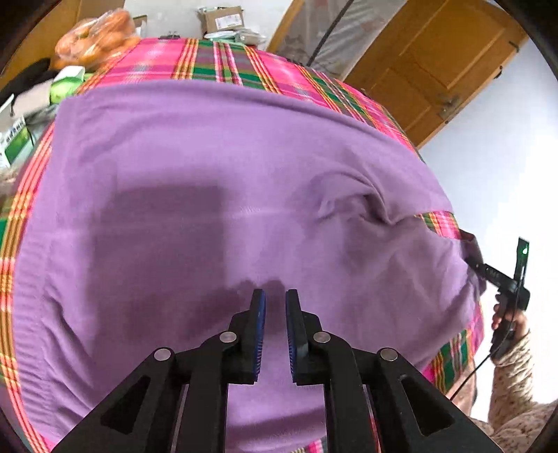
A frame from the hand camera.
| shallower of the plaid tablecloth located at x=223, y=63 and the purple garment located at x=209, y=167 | the purple garment |
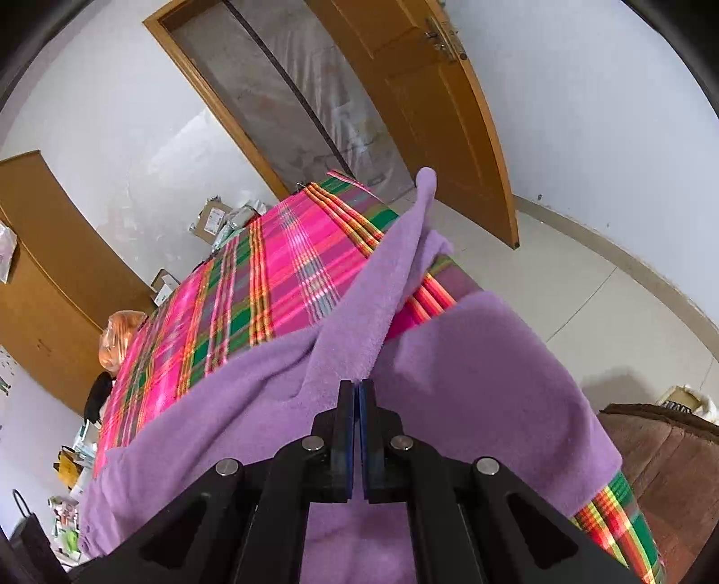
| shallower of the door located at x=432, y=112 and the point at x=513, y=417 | the point at x=513, y=417 |
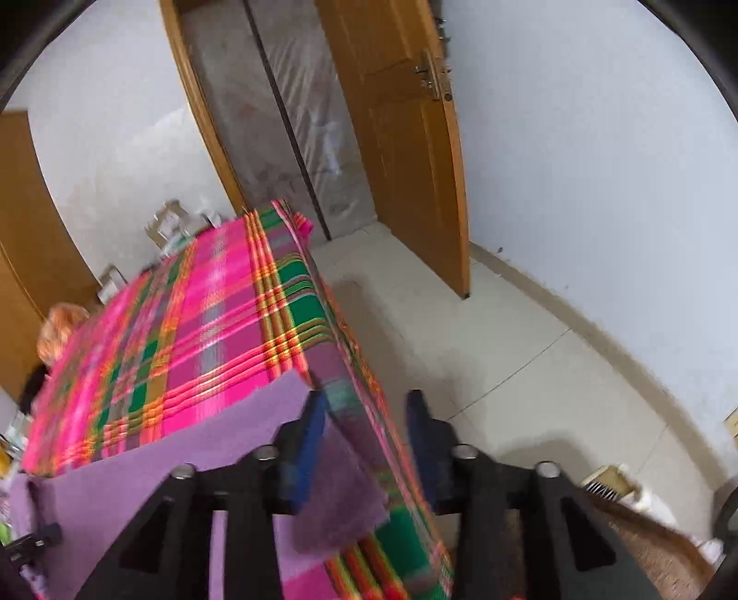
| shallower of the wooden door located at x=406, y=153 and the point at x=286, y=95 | the wooden door located at x=406, y=153 |
